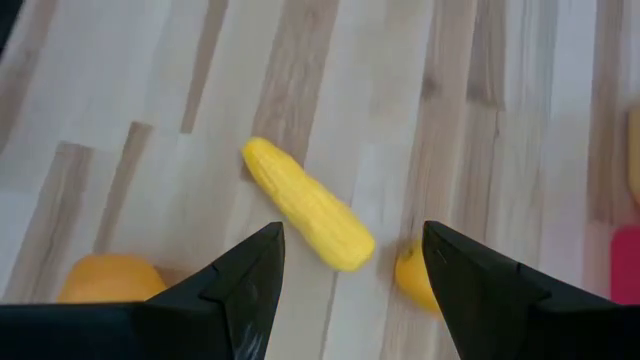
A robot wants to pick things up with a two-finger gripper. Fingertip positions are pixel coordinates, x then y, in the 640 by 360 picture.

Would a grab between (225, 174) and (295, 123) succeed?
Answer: No

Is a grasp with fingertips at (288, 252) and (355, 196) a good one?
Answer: Yes

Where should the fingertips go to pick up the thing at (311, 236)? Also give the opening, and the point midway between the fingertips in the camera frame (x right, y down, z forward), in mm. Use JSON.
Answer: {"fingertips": [[274, 228], [329, 179]], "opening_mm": 56, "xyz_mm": [-17, 16, 246]}

